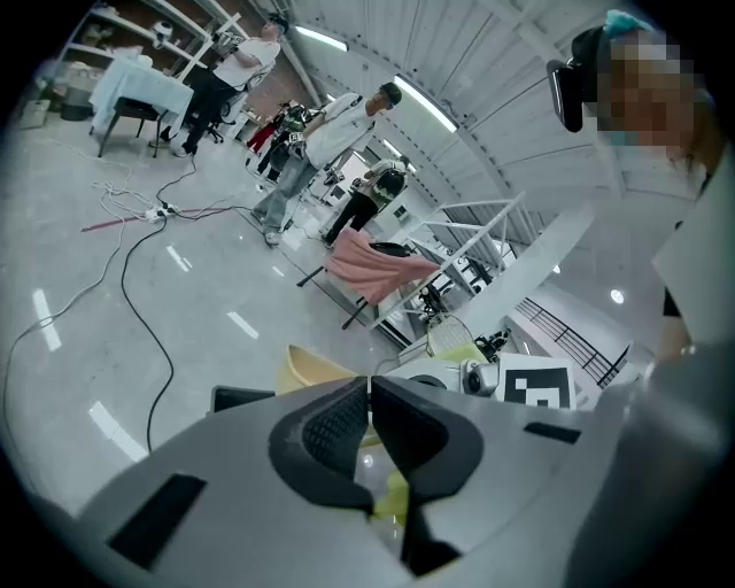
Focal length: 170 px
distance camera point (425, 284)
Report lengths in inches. 60.1 in.
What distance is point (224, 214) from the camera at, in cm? Close to 109.3 cm.
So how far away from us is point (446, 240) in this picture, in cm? About 276.4 cm.
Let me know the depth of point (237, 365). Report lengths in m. 0.577 m, roughly.
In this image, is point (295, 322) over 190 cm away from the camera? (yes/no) no
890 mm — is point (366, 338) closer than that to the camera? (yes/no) no
